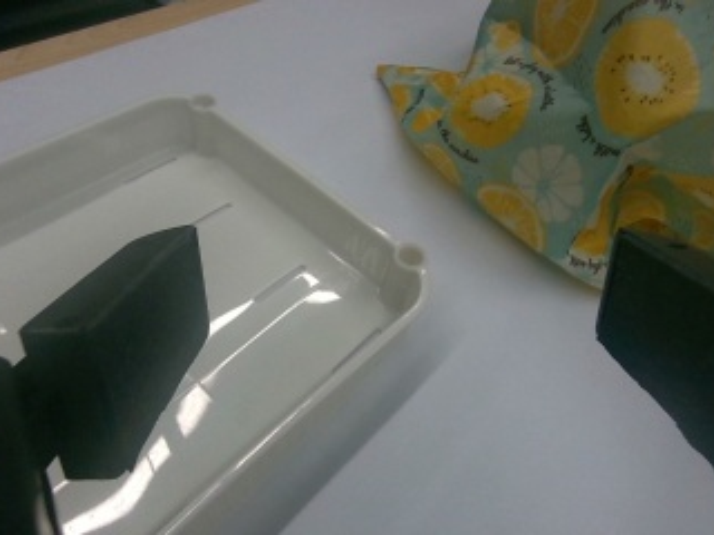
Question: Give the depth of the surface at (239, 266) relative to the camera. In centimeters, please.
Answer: I'd say 26.6 cm.

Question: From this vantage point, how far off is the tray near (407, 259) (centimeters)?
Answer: It's roughly 24.2 cm from the lens.

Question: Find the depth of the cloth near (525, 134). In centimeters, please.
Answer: Roughly 26.7 cm from the viewpoint.

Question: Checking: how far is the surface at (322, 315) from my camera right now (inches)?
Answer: It's roughly 9.9 in from the lens.

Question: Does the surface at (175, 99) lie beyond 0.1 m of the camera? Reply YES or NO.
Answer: YES

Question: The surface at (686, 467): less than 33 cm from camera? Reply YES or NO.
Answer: YES

